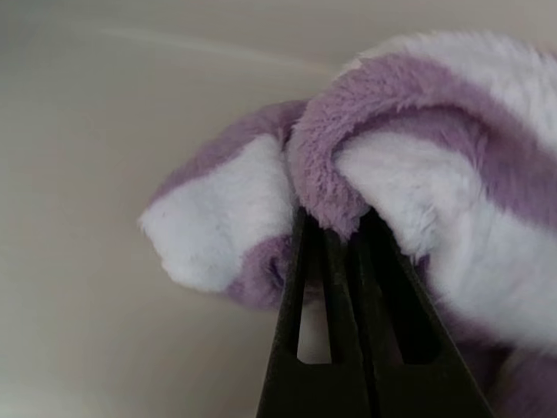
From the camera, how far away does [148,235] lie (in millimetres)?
131

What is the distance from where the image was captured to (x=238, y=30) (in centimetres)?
16.2

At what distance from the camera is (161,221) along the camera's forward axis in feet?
0.43

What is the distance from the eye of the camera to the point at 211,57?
16.2 centimetres

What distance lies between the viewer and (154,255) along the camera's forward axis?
12.9cm
